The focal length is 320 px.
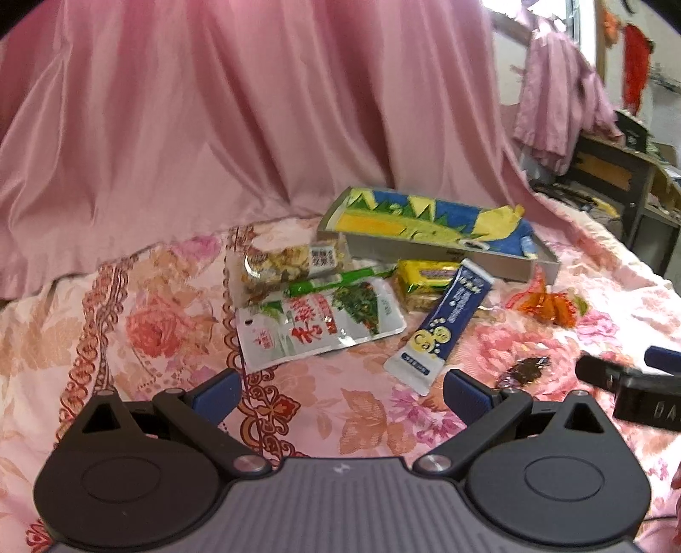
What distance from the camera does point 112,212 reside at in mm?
409

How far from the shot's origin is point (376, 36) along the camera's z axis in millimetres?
408

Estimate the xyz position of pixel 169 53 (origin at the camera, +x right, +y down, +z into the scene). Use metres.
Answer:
(-0.310, -0.435, 0.373)

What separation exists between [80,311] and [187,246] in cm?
17.2

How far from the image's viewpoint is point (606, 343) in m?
0.300

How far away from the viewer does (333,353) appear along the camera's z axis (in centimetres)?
27.3

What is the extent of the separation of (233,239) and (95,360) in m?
0.254

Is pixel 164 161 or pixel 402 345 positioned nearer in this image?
pixel 402 345

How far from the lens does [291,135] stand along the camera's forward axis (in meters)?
0.502

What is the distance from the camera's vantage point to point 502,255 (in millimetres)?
376

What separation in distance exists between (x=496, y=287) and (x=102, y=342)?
462 millimetres

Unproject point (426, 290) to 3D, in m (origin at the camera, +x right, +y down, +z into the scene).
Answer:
(0.090, -0.007, 0.332)

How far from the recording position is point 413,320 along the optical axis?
322mm

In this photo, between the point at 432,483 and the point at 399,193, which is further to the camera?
the point at 399,193

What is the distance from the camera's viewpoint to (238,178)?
533mm

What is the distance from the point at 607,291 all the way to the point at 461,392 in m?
0.515

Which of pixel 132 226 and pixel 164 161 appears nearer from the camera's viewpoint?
pixel 132 226

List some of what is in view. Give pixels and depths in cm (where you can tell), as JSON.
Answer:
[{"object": "orange packet", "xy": [549, 302], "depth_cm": 33.2}, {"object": "yellow packet", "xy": [421, 277], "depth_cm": 33.6}, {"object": "blue stick packet", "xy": [442, 327], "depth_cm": 28.4}, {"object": "pink curtain", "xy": [212, 127], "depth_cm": 49.0}, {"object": "shallow grey tray", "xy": [502, 265], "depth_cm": 38.4}, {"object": "small dark clear-wrapped snack", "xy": [528, 368]}]
